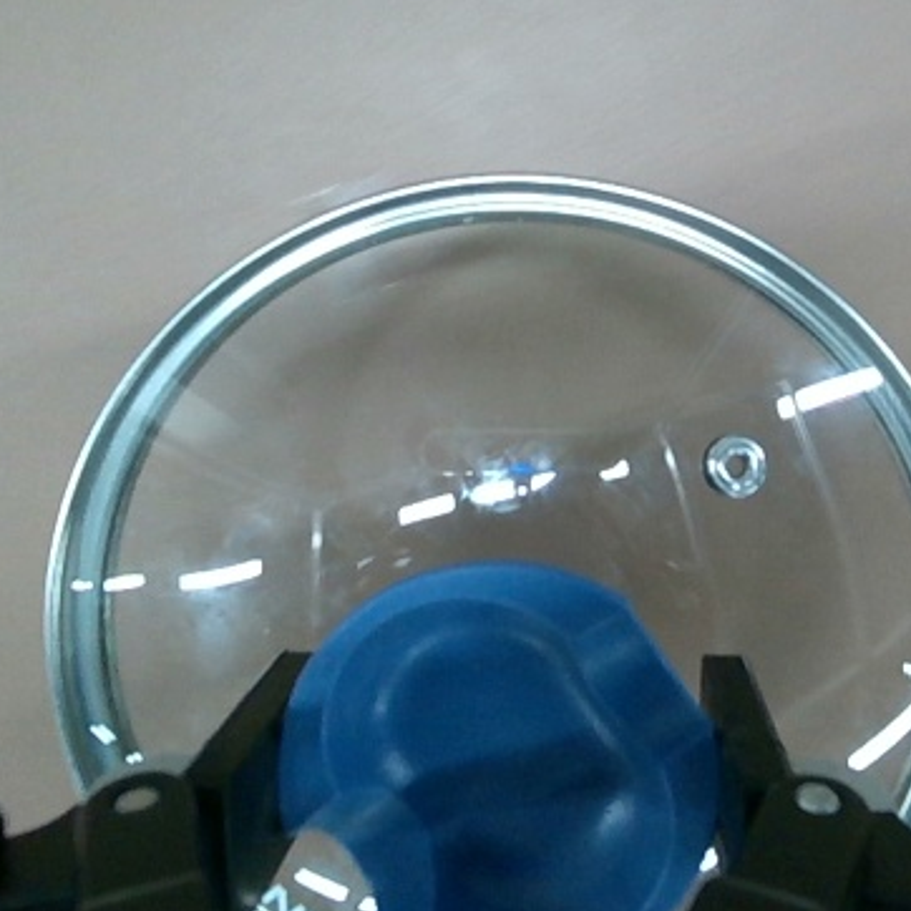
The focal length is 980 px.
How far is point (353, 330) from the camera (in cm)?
26.4
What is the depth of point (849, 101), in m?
0.261
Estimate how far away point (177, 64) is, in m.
0.254
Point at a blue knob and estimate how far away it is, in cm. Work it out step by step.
Location: (514, 708)
Opposite edges: (283, 742), (713, 742)
Size in pixels = 713 - 283 = 430 px
Physical size: about 6.0 cm
Depth = focal length * physical size / size in pixels = 980 * 6.0 / 430 = 13.7 cm
